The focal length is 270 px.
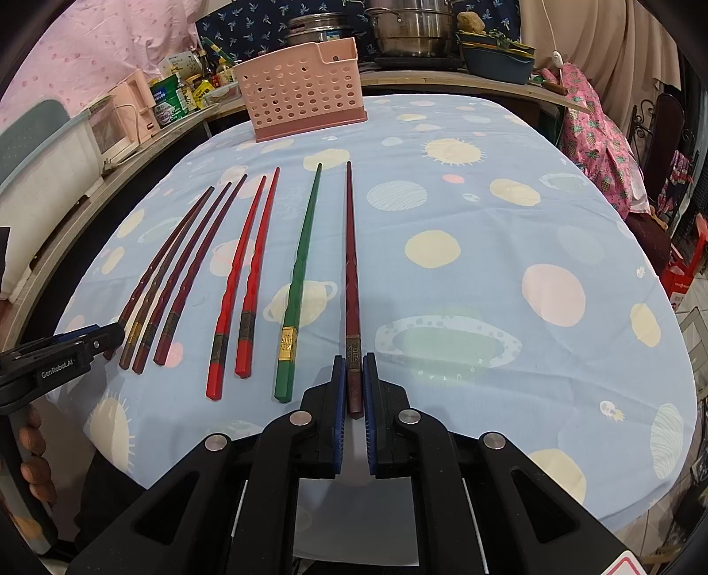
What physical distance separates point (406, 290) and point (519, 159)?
8.91 inches

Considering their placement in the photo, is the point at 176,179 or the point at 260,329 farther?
the point at 176,179

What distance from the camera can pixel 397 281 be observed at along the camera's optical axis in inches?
6.16

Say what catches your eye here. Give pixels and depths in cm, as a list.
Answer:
- tablecloth (487, 266): 15.2 cm
- green chopstick (301, 274): 17.0 cm

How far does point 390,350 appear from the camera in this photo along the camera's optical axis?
0.431ft

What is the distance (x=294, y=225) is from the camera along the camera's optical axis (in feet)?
0.676

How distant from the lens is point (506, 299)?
0.448 ft

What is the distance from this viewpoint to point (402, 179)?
0.225 metres

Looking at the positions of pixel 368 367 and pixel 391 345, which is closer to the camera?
pixel 368 367

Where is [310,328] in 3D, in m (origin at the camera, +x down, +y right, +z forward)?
(0.017, -0.025, 0.146)

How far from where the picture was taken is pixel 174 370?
141 millimetres

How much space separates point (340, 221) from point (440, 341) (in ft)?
0.387

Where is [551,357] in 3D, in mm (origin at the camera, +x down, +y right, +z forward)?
(31, 100, 111)

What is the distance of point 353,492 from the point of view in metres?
0.092

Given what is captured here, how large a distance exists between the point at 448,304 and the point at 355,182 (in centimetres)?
14.9

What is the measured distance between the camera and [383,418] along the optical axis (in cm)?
7.3

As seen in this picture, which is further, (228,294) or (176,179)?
(176,179)

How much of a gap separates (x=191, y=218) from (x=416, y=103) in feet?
1.392
